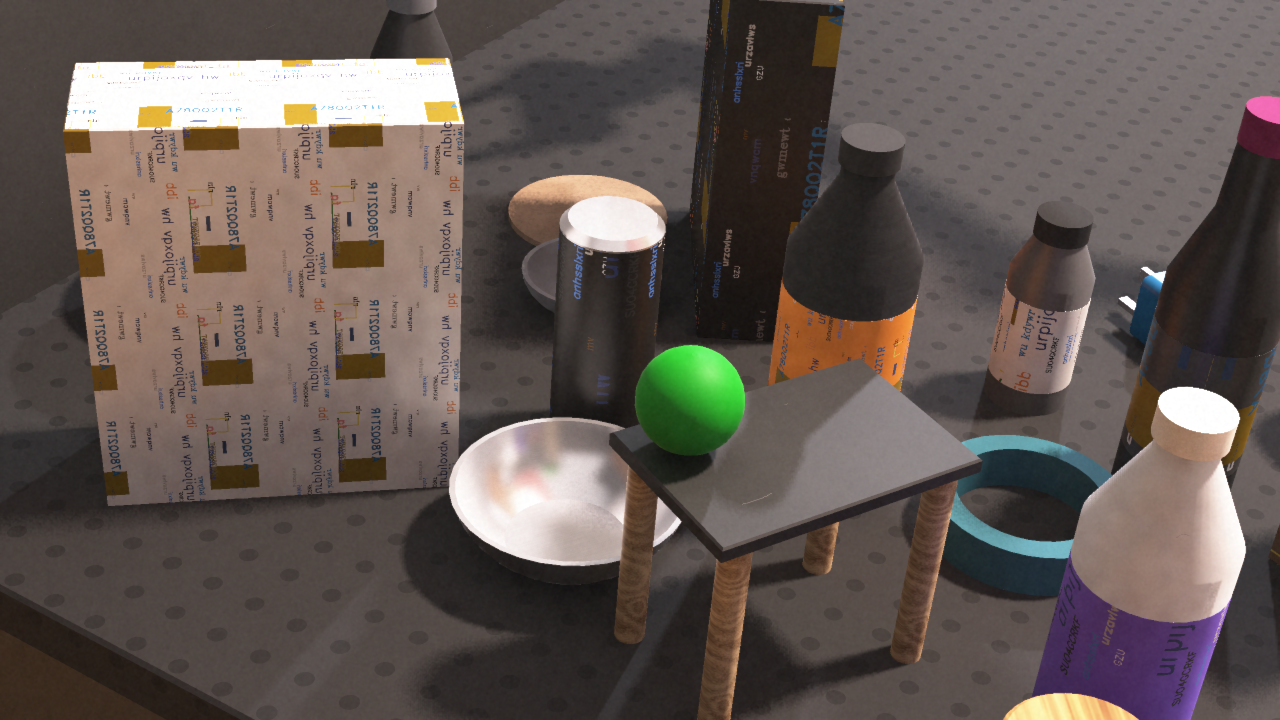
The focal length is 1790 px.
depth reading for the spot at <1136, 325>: 42 inches.
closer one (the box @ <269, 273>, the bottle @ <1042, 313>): The box.
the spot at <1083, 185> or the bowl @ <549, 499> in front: The bowl @ <549, 499>.
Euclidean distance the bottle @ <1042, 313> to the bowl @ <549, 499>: 11 inches.
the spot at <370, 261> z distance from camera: 33 inches.
